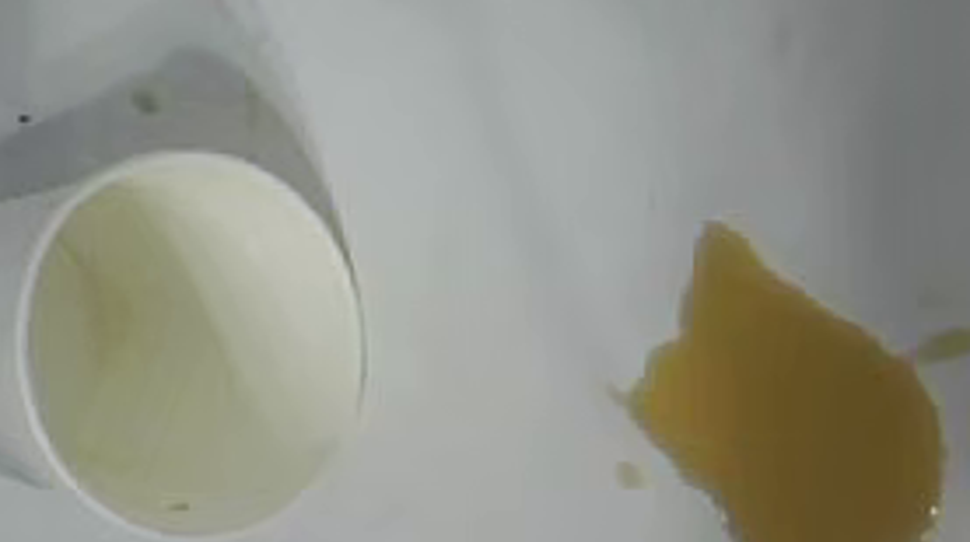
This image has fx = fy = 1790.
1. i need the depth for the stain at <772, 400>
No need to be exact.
11 inches
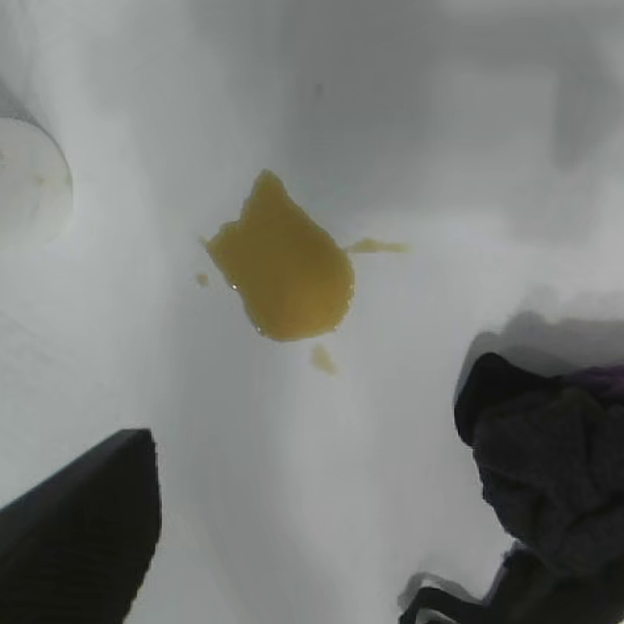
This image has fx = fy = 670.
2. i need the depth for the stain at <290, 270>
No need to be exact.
9 inches
